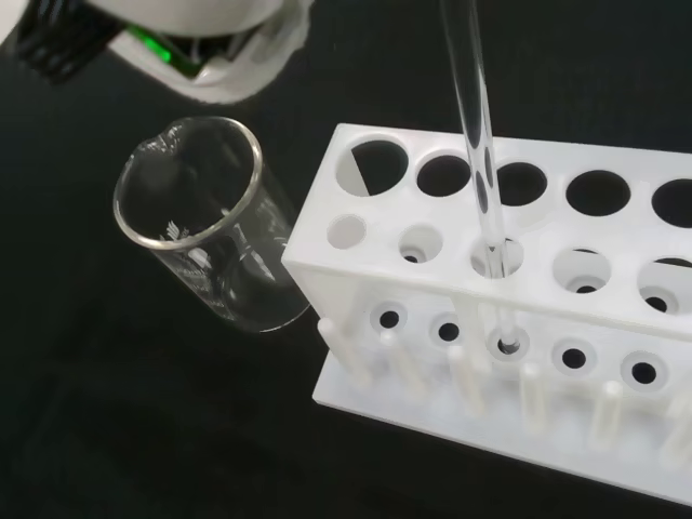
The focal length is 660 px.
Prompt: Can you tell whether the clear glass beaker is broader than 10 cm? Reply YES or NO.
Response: NO.

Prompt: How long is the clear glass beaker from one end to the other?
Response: The longest side of the clear glass beaker is approximately 11.0 cm.

